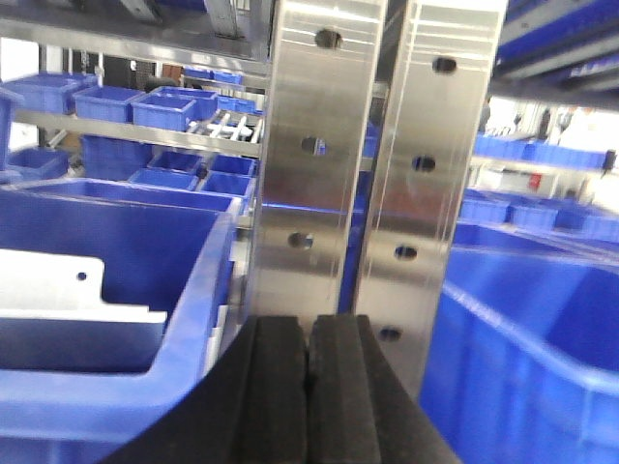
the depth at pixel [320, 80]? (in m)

0.23

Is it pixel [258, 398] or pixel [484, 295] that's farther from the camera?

pixel [484, 295]

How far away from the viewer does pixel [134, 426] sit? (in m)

0.18

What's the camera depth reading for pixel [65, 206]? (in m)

0.58

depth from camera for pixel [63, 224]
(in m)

0.59

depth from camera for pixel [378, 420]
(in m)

0.08

